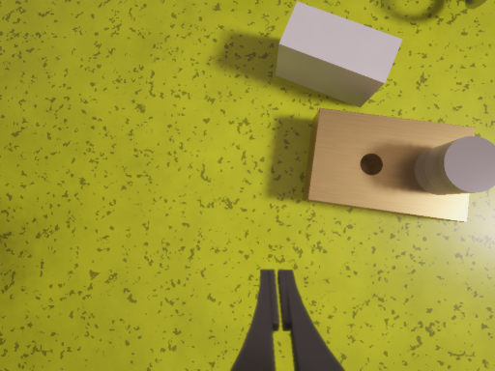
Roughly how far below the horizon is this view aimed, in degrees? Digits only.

85

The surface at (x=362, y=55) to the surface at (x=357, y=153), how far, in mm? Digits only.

89

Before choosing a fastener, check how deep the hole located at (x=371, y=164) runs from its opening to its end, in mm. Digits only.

28

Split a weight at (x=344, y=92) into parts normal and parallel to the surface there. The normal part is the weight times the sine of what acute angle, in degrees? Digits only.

0

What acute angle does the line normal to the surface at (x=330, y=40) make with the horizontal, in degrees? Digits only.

90

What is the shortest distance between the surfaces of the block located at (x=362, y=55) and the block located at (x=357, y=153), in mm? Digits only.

20

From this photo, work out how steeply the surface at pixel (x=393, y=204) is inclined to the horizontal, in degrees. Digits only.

0

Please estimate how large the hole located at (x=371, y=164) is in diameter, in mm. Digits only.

22

